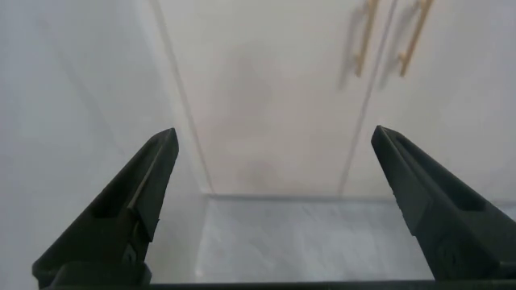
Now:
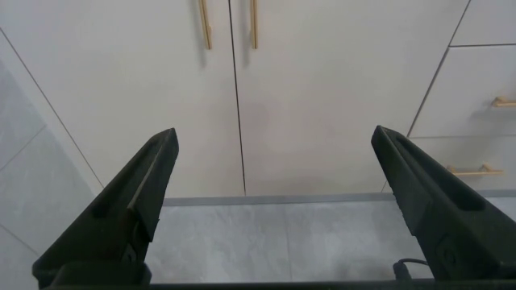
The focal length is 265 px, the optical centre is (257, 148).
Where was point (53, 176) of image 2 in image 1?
[181, 179]
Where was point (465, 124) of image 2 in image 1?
out of view
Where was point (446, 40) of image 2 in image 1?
out of view
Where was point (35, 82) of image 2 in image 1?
[189, 101]
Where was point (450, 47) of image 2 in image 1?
out of view
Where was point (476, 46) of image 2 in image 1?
out of view
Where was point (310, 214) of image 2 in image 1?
[391, 215]
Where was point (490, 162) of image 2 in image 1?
out of view
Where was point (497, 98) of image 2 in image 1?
out of view
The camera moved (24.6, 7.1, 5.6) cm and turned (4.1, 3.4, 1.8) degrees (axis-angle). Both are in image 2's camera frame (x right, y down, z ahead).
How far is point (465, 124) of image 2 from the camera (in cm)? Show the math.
Same point in image 1: out of view, so can't triangulate
Estimated depth ~ 58.2 cm
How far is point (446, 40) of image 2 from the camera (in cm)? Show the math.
Same point in image 1: out of view, so can't triangulate
Estimated depth ~ 45.6 cm
